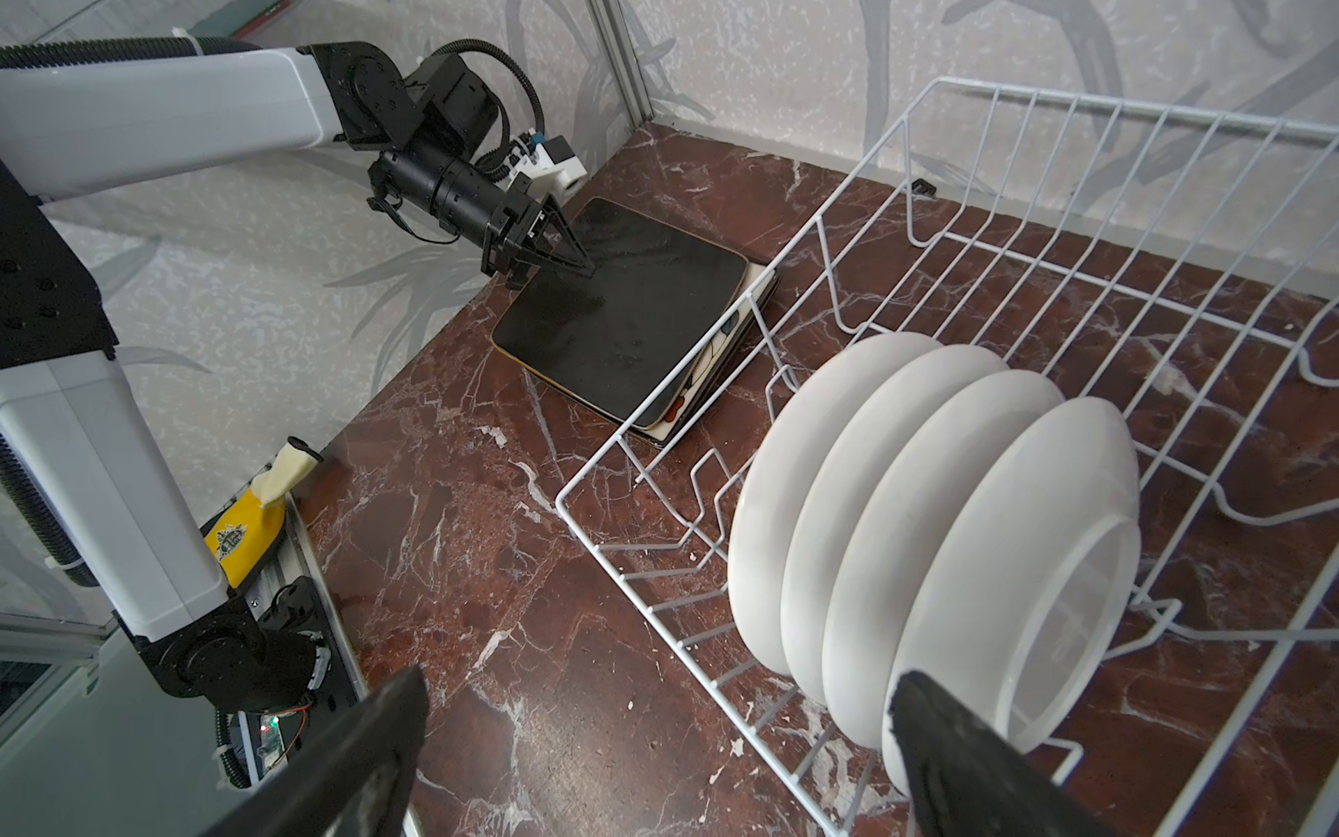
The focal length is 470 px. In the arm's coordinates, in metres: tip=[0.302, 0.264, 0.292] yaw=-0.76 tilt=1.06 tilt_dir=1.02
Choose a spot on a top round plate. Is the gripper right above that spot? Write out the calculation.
Top round plate: at (936, 472)
Spot straight below the gripper: (787, 723)
Gap right in the picture: about 0.089 m
Gap up in the picture: about 0.078 m
Picture right, in the arm's axes = (cos(yaw), sin(yaw)) = (cos(-0.76), sin(-0.76)) = (0.725, -0.689)
Picture up, in the arm's axes = (-sin(yaw), cos(yaw)) = (0.689, 0.725)
Move = gap right * picture right + gap up * picture up = 0.089 * (0.725, -0.689) + 0.078 * (0.689, 0.725) = (0.118, -0.005) m
Target = tip + move = (0.302, 0.264) + (0.118, -0.005) = (0.420, 0.259) m
Length of the move = sqrt(0.118^2 + (-0.005)^2) = 0.118 m
Lined up (within 0.02 m)? 0.118 >= 0.02, so no
